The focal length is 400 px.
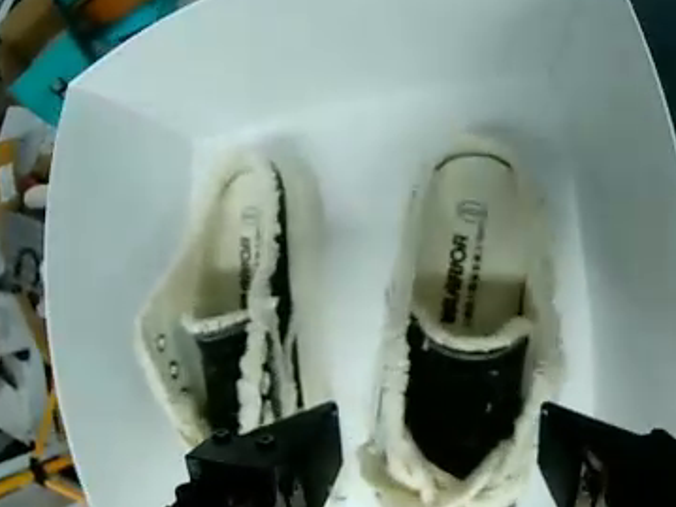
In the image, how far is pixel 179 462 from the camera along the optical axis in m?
0.25

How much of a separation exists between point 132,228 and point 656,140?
294 mm

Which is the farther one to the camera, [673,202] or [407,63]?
[407,63]

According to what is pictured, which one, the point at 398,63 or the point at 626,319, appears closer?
the point at 626,319

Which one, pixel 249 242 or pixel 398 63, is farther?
pixel 249 242

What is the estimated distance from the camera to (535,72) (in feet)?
0.74

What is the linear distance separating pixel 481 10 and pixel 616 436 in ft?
0.65

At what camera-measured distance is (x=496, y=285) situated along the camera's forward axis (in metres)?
0.20

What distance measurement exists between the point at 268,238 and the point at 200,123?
13.9cm

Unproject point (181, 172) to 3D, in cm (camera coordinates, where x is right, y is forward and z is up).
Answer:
(-13.3, 30.9, 6.6)

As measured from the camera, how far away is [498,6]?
0.16 m

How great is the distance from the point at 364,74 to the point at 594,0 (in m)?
0.15

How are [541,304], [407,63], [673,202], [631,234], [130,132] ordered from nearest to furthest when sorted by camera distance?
[673,202], [631,234], [541,304], [407,63], [130,132]

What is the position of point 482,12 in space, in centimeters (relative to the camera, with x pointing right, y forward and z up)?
(6.7, 17.0, 12.8)

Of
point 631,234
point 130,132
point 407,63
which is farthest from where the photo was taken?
point 130,132

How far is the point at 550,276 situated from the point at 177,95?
25.4 centimetres

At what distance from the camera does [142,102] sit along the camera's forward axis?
0.791 feet

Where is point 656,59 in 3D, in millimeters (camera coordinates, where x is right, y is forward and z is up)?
(223, 200, 154)

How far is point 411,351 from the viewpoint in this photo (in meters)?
0.18

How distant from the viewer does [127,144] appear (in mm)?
245

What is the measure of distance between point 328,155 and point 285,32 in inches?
4.01

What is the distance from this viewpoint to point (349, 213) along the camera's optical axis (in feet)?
0.88

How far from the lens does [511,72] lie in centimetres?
23.0
